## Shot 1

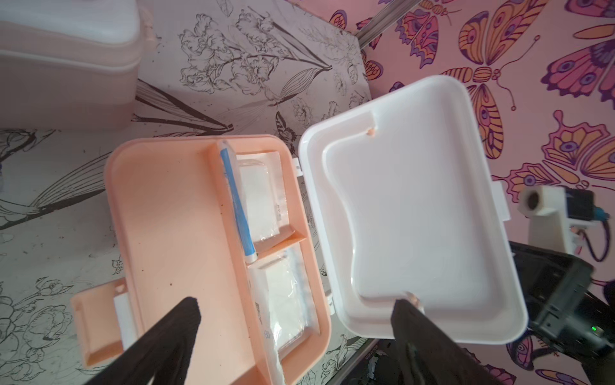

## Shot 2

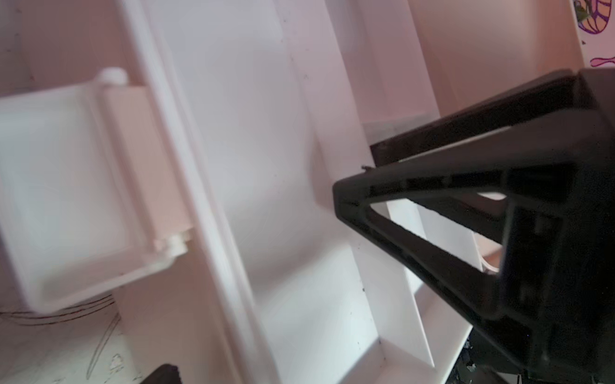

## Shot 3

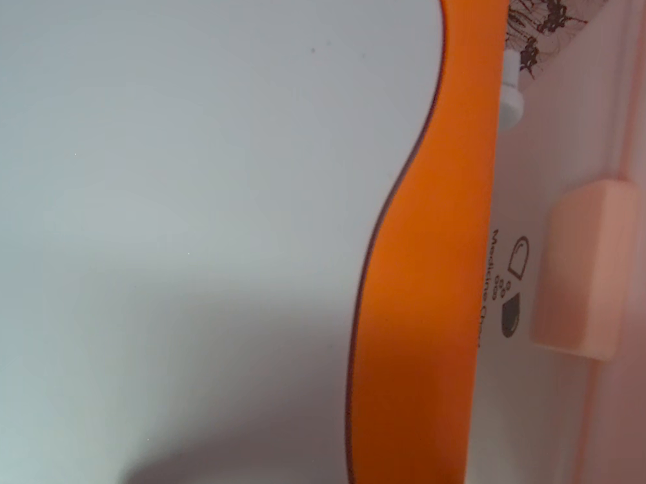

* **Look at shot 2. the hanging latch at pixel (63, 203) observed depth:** 2.8 inches
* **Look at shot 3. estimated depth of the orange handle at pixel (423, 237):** 3.8 inches
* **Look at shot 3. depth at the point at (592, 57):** 6.3 inches
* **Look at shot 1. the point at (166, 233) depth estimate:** 6.7 inches
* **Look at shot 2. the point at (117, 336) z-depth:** 6.5 inches
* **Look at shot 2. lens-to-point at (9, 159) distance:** 2.7 inches
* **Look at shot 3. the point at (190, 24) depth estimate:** 4.0 inches
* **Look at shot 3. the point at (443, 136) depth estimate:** 3.9 inches
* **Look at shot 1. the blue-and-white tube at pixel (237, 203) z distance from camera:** 7.1 inches
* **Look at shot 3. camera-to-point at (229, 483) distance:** 3.6 inches
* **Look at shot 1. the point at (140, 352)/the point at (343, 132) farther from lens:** the point at (343, 132)
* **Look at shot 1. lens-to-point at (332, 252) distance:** 9.6 inches
